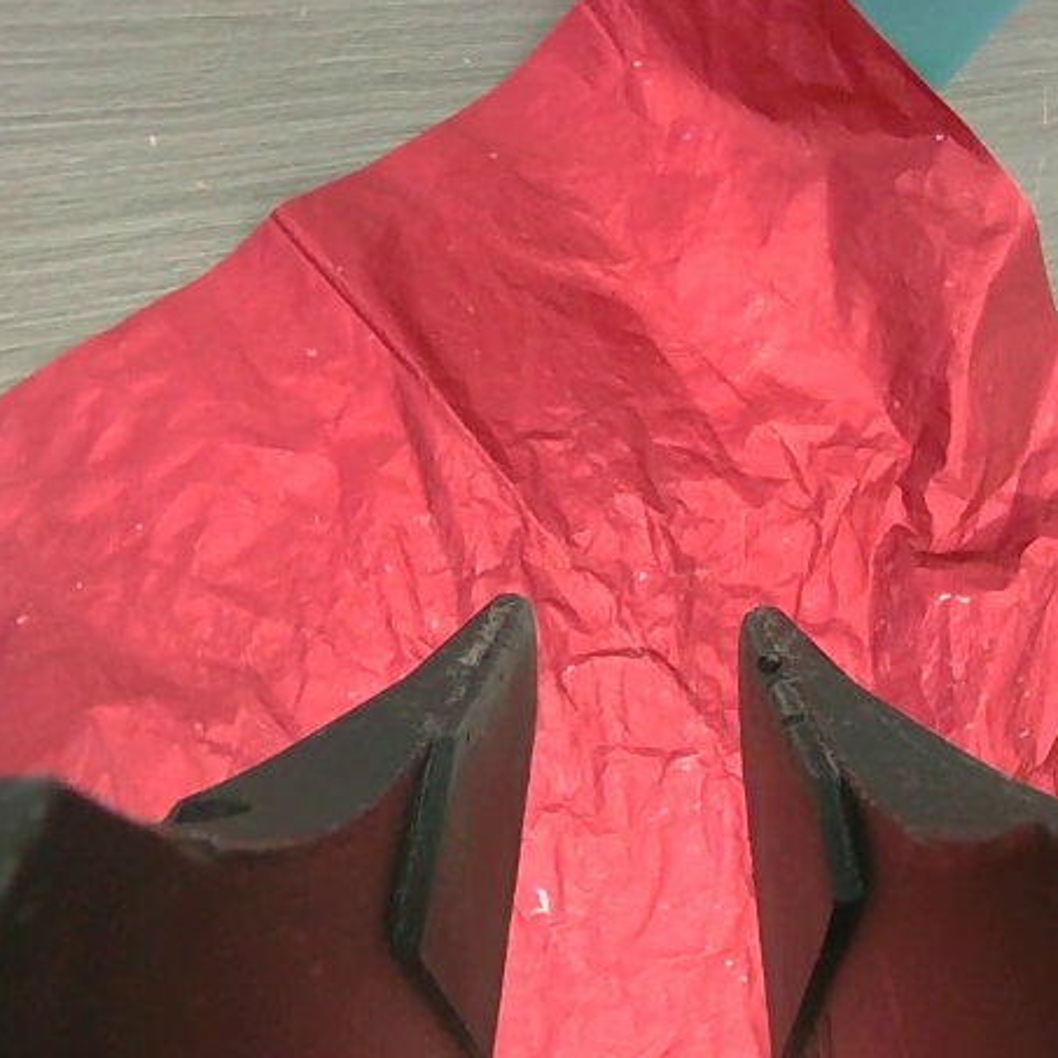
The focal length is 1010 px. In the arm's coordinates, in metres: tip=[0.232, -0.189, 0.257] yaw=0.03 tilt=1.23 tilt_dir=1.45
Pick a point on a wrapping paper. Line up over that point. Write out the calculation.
Wrapping paper: at (638, 367)
Going straight down, the gripper lands at: (382, 749)
Error right in the image ≈ 0.094 m
Error up in the image ≈ 0.162 m
Image right, in the arm's axes = (cos(yaw), sin(yaw)) = (cos(0.03), sin(0.03)) = (1.000, 0.030)
Image up, in the arm's axes = (-sin(yaw), cos(yaw)) = (-0.030, 1.000)
Move = error right · image right + error up · image up = 0.094 · (1.000, 0.030) + 0.162 · (-0.030, 1.000) = (0.089, 0.165) m
New position = tip + move = (0.232, -0.189) + (0.089, 0.165) = (0.321, -0.024) m
Length of the move = √(0.089² + 0.165²) = 0.187 m
Lined up before the move (within 0.02 m)? 0.187 ≥ 0.02, so no
